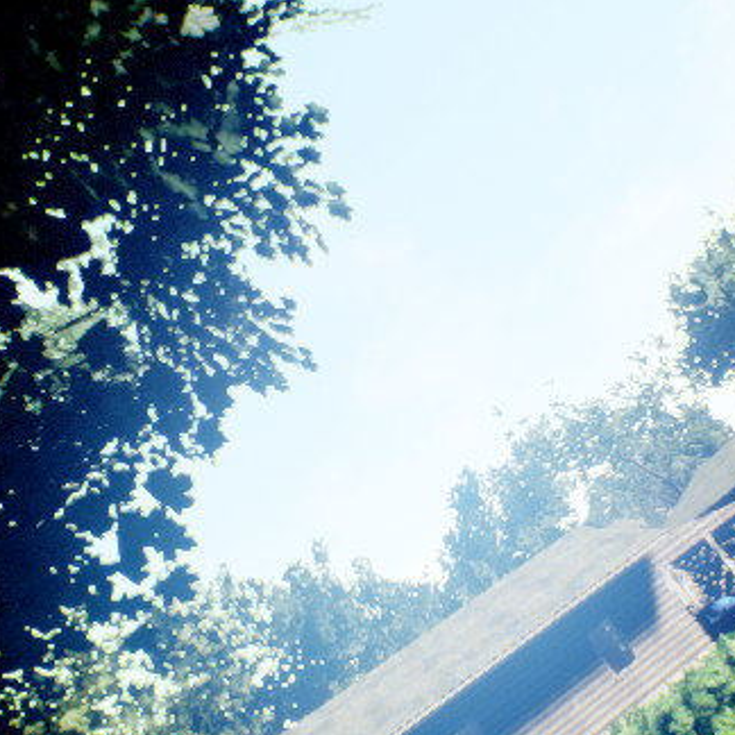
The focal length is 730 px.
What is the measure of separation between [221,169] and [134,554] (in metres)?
6.16

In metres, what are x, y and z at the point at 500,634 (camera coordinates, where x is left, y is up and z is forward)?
(-4.01, -8.02, 20.86)

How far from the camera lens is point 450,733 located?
19.7 metres

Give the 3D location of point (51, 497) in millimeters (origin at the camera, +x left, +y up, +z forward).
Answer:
(4683, -2029, 11537)

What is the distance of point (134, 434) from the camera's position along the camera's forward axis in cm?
1207

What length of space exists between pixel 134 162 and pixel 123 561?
613 centimetres

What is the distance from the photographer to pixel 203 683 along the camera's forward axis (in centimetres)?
5638

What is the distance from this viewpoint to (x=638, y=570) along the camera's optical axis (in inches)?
845

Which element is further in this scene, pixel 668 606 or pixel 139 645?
pixel 668 606

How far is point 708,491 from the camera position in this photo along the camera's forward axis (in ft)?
107

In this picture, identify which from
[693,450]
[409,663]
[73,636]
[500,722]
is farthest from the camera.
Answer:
[693,450]

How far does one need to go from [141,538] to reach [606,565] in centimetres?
1433

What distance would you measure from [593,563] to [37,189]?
1887cm

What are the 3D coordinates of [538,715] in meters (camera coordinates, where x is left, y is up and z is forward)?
(-4.94, -10.03, 19.72)

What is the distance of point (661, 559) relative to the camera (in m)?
21.6

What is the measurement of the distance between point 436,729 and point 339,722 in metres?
3.72

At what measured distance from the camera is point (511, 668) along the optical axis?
20.4 metres

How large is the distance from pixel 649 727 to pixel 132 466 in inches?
521

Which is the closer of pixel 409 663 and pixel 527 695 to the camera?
pixel 527 695

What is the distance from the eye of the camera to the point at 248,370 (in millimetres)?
11006

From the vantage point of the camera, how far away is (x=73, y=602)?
11584 millimetres

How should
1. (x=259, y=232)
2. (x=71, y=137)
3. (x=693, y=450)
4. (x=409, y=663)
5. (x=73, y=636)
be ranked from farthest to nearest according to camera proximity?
(x=693, y=450) → (x=409, y=663) → (x=73, y=636) → (x=259, y=232) → (x=71, y=137)

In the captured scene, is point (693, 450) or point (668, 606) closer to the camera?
point (668, 606)
